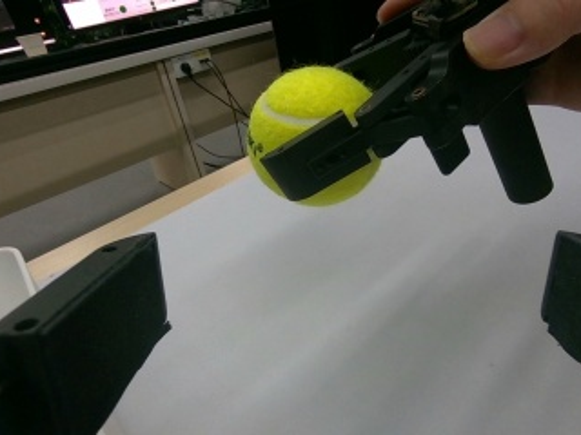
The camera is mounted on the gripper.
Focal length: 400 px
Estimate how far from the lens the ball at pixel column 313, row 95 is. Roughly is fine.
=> 7 in
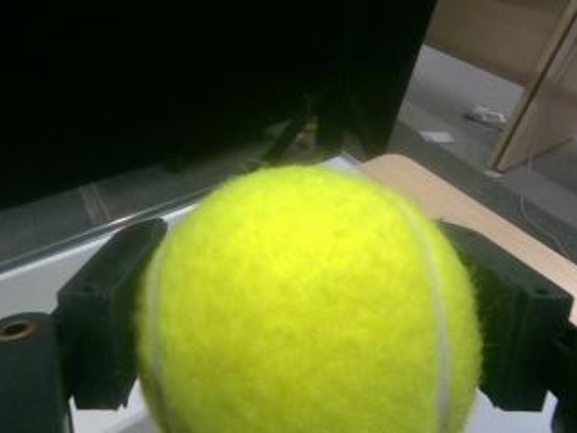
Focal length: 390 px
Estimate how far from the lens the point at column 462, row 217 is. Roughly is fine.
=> 16 in
